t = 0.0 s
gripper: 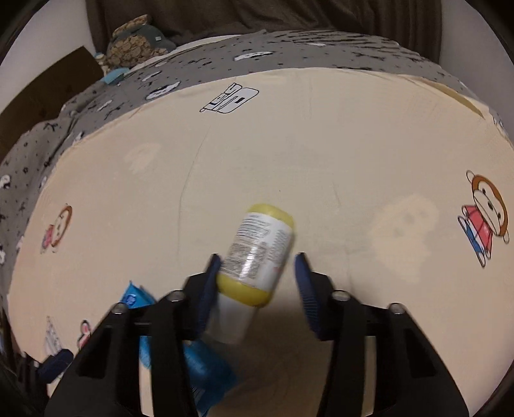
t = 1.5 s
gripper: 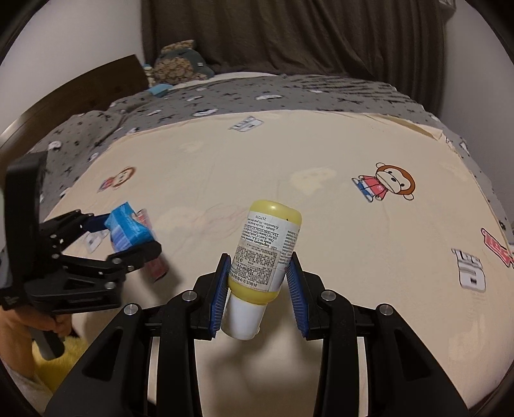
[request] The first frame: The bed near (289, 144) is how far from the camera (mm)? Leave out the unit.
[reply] 173
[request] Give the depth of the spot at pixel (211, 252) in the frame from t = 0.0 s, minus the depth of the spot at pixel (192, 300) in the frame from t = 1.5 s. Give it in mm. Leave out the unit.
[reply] 60
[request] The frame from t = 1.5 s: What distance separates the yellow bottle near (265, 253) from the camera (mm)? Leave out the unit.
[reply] 97
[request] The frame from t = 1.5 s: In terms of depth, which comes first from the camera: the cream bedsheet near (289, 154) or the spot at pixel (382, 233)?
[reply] spot at pixel (382, 233)
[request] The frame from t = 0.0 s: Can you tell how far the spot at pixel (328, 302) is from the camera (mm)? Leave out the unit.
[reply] 74
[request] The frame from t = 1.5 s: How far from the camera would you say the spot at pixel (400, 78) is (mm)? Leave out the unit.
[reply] 922
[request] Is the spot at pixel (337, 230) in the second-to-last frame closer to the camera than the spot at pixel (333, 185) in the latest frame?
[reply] yes
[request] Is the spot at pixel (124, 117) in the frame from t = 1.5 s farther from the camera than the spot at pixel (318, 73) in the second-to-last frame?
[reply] yes
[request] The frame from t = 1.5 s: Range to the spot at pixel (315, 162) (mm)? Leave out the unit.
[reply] 321
